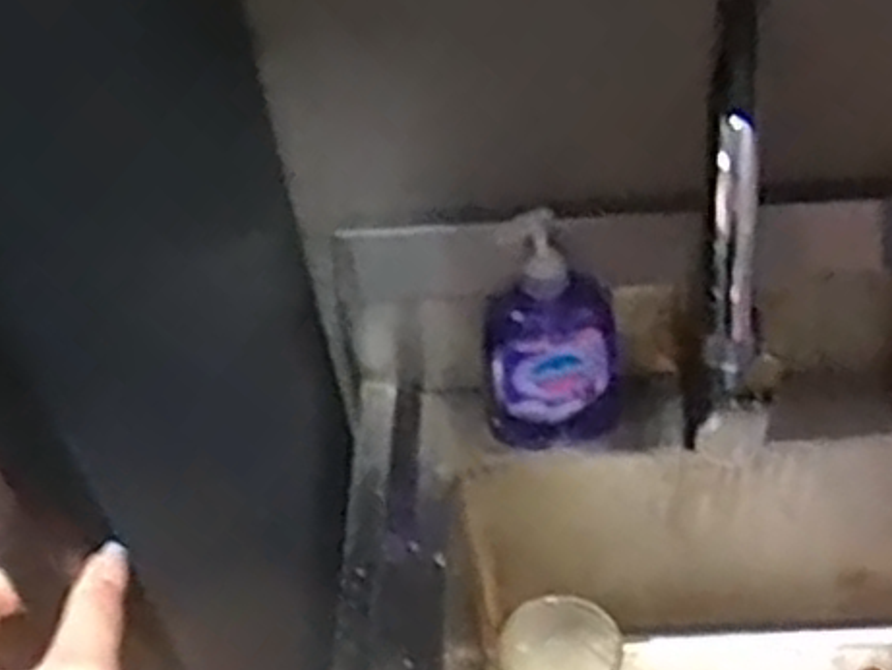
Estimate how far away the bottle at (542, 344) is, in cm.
87.9
